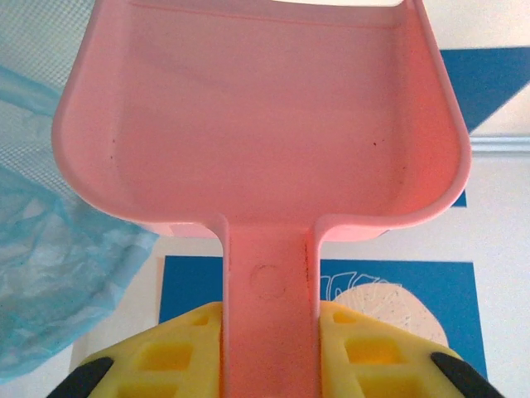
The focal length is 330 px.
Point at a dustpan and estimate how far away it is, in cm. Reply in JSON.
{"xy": [257, 124], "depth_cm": 14.0}
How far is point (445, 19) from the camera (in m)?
0.398
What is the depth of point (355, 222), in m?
0.092
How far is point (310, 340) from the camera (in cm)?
8.0
